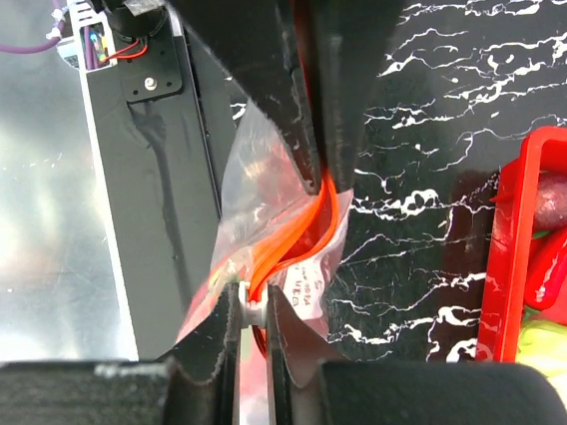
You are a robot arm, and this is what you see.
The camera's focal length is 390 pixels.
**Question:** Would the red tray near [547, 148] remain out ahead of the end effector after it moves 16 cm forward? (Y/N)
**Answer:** Y

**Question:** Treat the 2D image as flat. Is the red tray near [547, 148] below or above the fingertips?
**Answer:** above

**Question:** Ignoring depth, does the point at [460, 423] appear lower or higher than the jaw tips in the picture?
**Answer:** lower

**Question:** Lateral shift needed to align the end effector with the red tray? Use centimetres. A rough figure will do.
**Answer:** right: 28 cm

